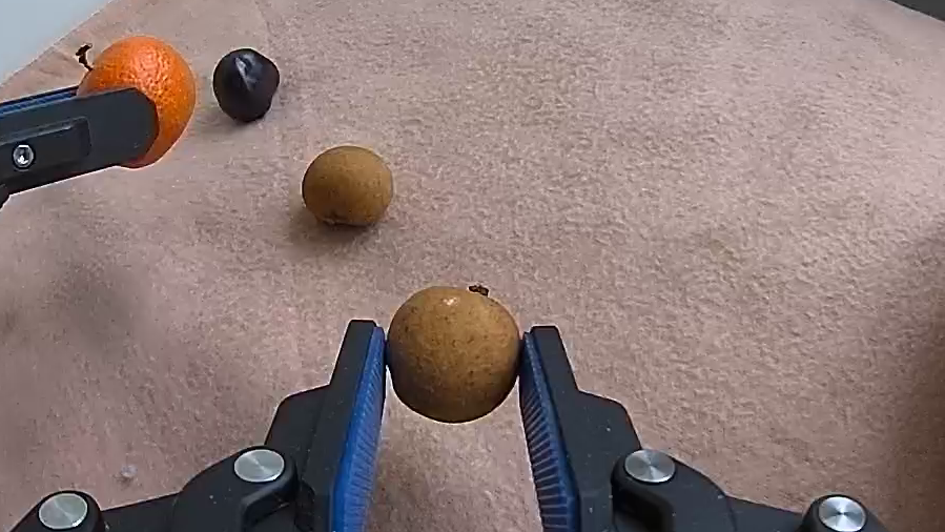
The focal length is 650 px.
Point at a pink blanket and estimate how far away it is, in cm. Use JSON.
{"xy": [694, 154], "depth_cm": 19.1}
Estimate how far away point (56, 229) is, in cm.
21.7
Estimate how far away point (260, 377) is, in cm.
16.4
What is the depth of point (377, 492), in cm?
14.0
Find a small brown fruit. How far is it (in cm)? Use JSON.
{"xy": [454, 343], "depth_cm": 11.0}
